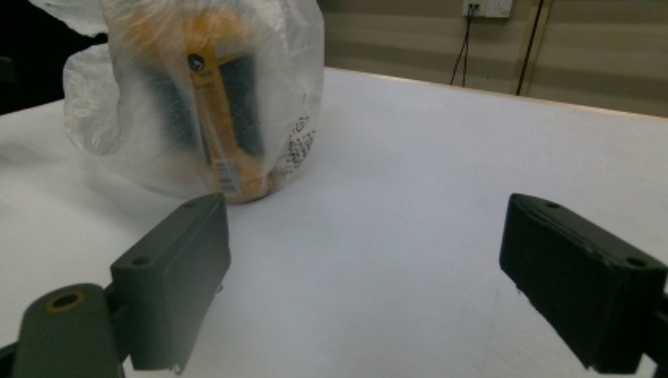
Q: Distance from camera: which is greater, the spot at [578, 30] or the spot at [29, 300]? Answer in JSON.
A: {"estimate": "spot at [578, 30]"}
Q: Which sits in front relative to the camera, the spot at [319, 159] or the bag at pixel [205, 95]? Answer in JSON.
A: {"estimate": "bag at pixel [205, 95]"}
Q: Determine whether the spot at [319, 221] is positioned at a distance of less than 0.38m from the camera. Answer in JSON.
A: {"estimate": true}
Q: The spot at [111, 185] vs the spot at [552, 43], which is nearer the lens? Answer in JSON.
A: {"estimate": "spot at [111, 185]"}
